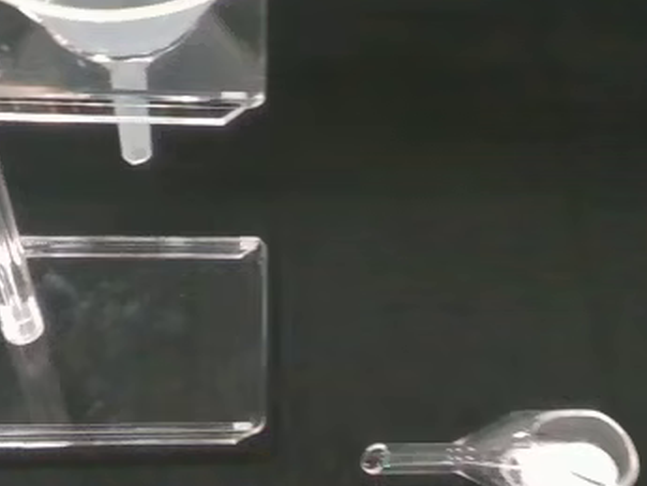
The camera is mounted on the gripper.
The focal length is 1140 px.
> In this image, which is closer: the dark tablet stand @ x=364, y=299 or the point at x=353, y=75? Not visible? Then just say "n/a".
n/a
> Is the camera more than 100 centimeters away from the point at x=552, y=134? Answer yes or no.
No.
> which of the stand @ x=6, y=74 and the point at x=368, y=445 does the camera see from farther away
Not visible? Then just say "n/a".
The point at x=368, y=445.
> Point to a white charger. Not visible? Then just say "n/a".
n/a
